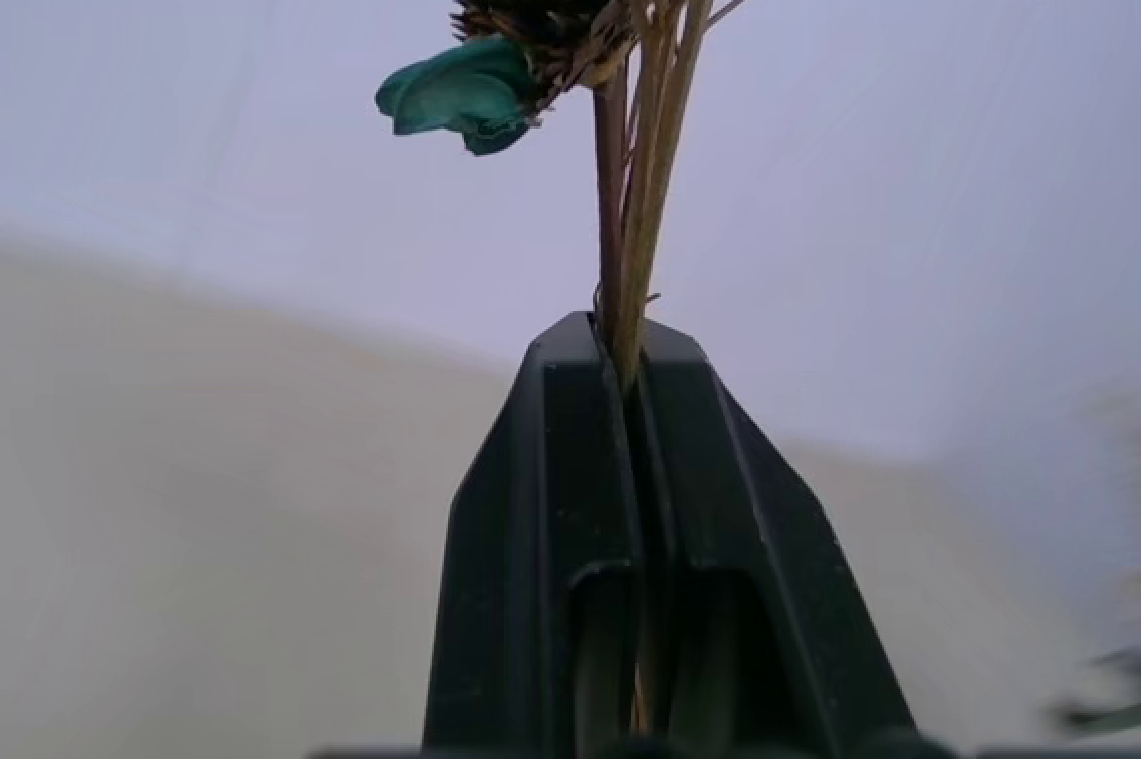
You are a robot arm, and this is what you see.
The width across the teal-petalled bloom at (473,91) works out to 0.7 inches.
